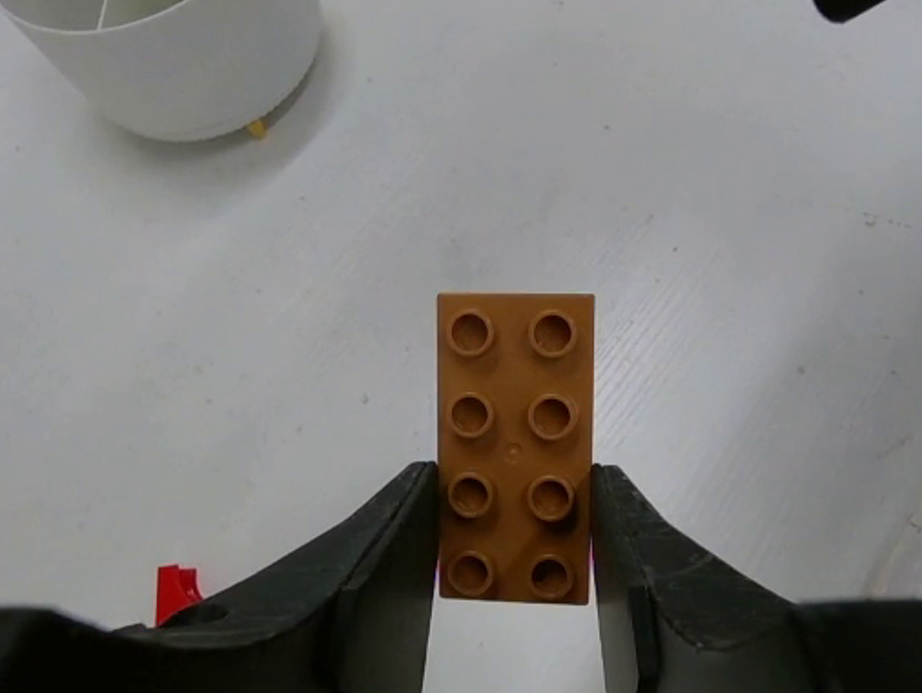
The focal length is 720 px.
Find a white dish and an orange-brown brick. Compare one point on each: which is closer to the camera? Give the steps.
White dish: at (179, 82), depth ≈ 35.9 cm
Orange-brown brick: at (516, 393), depth ≈ 14.2 cm
Compare the depths: 14.2 < 35.9
Closer to the camera: orange-brown brick
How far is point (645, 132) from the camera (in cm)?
39.0
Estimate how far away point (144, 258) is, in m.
0.40
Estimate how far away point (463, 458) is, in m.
0.14
